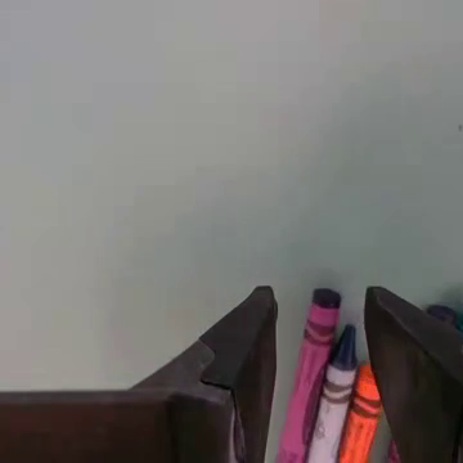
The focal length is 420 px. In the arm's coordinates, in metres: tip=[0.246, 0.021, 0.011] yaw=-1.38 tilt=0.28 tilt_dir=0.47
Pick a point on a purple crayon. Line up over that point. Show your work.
Purple crayon: at (322, 319)
Going straight down, the gripper lands at: (320, 308)
Error right in the picture ≈ 0.001 m
Error up in the picture ≈ -0.002 m
Picture right, in the arm's axes = (cos(yaw), sin(yaw)) = (cos(-1.38), sin(-1.38)) = (0.190, -0.982)
Picture up, in the arm's axes = (-sin(yaw), cos(yaw)) = (0.982, 0.190)
Move = error right · picture right + error up · picture up = 0.001 · (0.190, -0.982) + (-0.002) · (0.982, 0.190) = (-0.002, -0.001) m
Goal = tip + move = (0.246, 0.021) + (-0.002, -0.001) = (0.244, 0.020) m
Length of the move = √((-0.002)² + (-0.001)²) = 0.002 m
Lined up already (within 0.02 m)? 0.002 < 0.02, so yes
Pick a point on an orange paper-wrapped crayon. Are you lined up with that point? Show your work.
Orange paper-wrapped crayon: at (364, 407)
Going straight down, the gripper lands at: (320, 308)
Error right in the picture ≈ 0.011 m
Error up in the picture ≈ -0.027 m
Picture right, in the arm's axes = (cos(yaw), sin(yaw)) = (cos(-1.38), sin(-1.38)) = (0.190, -0.982)
Picture up, in the arm's axes = (-sin(yaw), cos(yaw)) = (0.982, 0.190)
Move = error right · picture right + error up · picture up = 0.011 · (0.190, -0.982) + (-0.027) · (0.982, 0.190) = (-0.024, -0.016) m
Goal = tip + move = (0.246, 0.021) + (-0.024, -0.016) = (0.222, 0.005) m
Length of the move = √((-0.024)² + (-0.016)²) = 0.029 m
Lined up (within 0.02 m)? 0.029 ≥ 0.02, so no
